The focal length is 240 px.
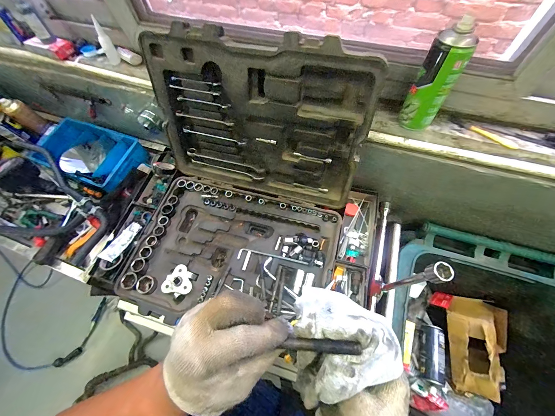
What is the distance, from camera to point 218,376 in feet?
0.677

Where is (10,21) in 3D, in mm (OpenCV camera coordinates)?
(-871, -609, 783)

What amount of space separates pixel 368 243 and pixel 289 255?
21.5cm

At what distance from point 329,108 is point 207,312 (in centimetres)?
44.8

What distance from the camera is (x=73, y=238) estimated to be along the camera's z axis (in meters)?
0.719

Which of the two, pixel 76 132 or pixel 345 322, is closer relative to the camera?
pixel 345 322

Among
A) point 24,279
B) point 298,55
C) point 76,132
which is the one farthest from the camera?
point 24,279

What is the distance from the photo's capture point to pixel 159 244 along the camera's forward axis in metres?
0.637

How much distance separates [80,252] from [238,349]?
70.7cm

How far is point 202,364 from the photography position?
0.635ft

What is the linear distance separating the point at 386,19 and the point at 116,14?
1231mm

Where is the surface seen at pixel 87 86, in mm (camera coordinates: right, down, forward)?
(-602, -383, 758)

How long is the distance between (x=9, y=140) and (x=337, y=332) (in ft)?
4.147

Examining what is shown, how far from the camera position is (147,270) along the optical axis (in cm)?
60.3

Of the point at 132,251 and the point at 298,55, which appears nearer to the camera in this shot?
the point at 298,55

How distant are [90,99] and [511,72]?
1112 millimetres

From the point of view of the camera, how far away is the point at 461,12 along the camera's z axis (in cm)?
109.8

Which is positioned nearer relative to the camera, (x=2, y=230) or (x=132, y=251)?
(x=132, y=251)

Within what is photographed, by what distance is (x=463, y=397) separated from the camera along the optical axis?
0.712 meters

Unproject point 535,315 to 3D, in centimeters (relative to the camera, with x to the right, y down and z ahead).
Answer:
(71.5, 29.7, 66.3)

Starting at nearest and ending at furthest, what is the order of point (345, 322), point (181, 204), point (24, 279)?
point (345, 322) → point (181, 204) → point (24, 279)

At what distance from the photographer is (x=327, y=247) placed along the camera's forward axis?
1.965ft

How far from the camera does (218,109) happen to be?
1.855ft
